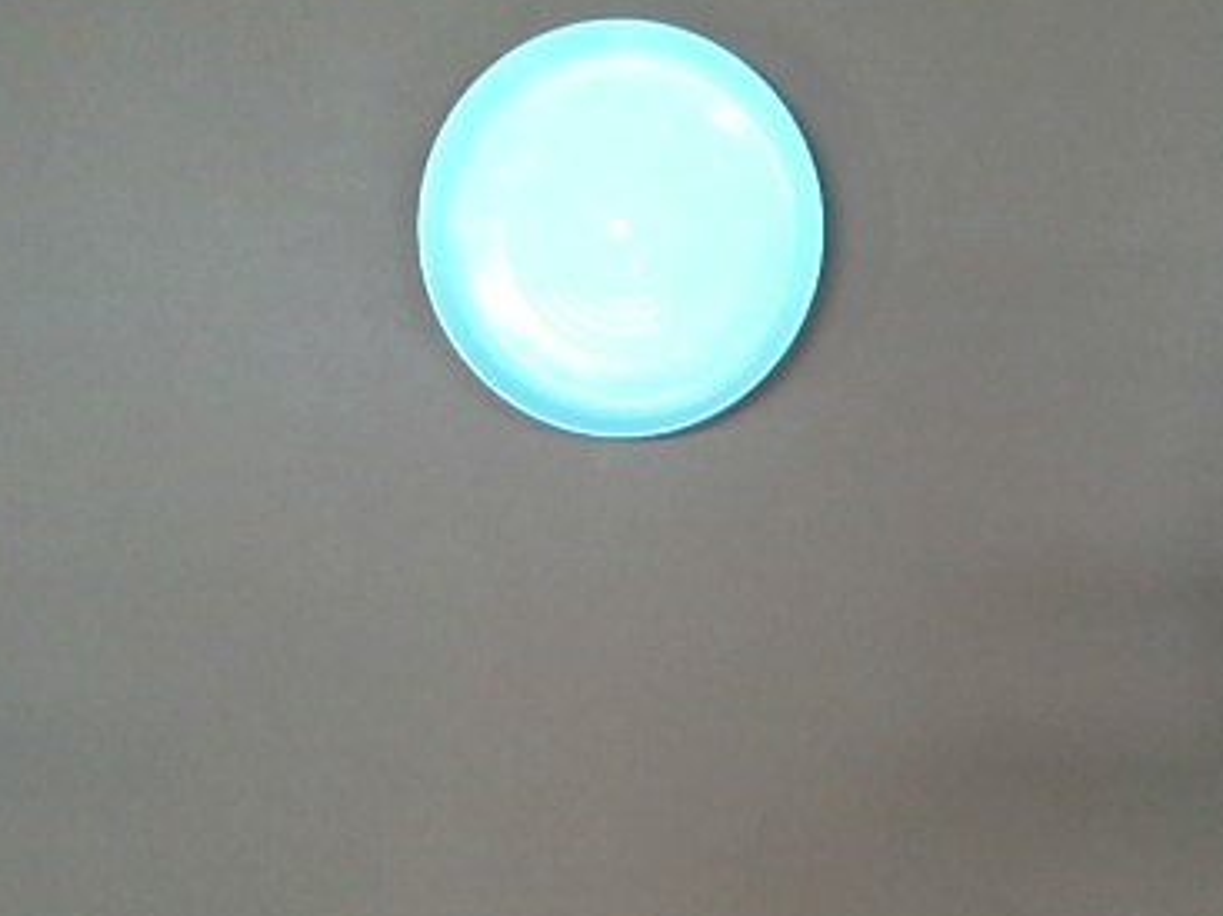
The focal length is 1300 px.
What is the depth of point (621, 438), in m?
0.618
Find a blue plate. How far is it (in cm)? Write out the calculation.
Position in the image: (621, 208)
Edges: (619, 21), (619, 438)
Size in the image = 438 − 21 = 417 px
Actual size ≈ 18.6 cm
Depth = focal length × actual size / size in the image = 1300 × 18.6 / 417 = 58.0 cm
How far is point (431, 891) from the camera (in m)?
0.653
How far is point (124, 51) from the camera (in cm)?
59.9
